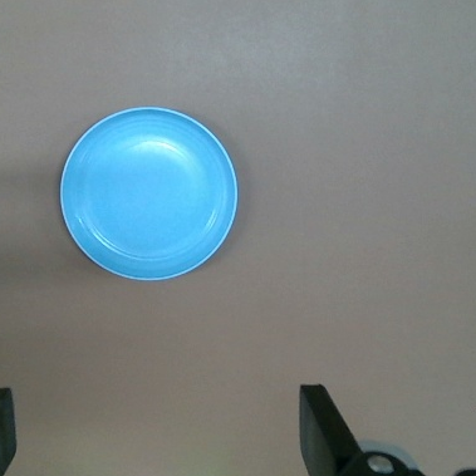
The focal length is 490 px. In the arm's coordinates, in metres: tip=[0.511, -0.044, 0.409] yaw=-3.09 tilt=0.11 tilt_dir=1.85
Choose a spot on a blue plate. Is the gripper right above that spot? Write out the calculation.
Blue plate: pixel (150, 194)
Spot straight below the gripper: (167, 188)
Offset right in the image ≈ -0.020 m
Offset up in the image ≈ -0.006 m
Image right, in the arm's axes = (cos(yaw), sin(yaw)) = (cos(-3.09), sin(-3.09)) = (-0.999, -0.052)
Image up, in the arm's axes = (-sin(yaw), cos(yaw)) = (0.052, -0.999)
Move = offset right × image right + offset up × image up = -0.020 × (-0.999, -0.052) + (-0.006) × (0.052, -0.999) = (0.020, 0.007) m
Goal = tip + move = (0.511, -0.044) + (0.020, 0.007) = (0.531, -0.037) m
Length of the move = √(0.020² + 0.007²) = 0.021 m
Lined up (within 0.02 m)? 0.021 ≥ 0.02, so no
